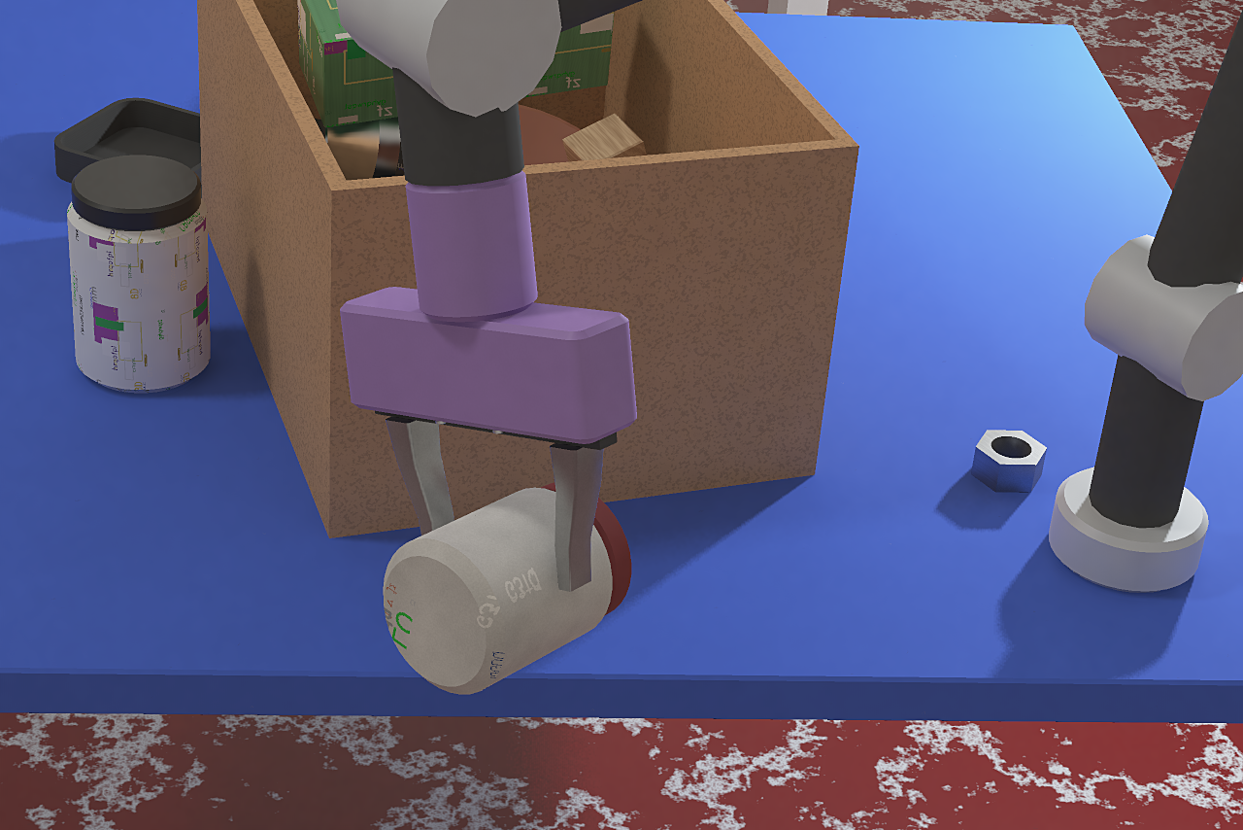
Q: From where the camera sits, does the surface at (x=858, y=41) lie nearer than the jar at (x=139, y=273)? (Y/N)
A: N
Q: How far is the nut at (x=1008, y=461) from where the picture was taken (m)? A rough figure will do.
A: 1.4
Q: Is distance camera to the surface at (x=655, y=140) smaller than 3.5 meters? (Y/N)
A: Y
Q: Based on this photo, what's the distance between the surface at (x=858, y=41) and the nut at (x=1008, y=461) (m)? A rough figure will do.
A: 0.7
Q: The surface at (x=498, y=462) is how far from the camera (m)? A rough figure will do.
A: 1.4
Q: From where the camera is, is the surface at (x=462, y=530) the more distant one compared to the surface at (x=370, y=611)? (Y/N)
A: N
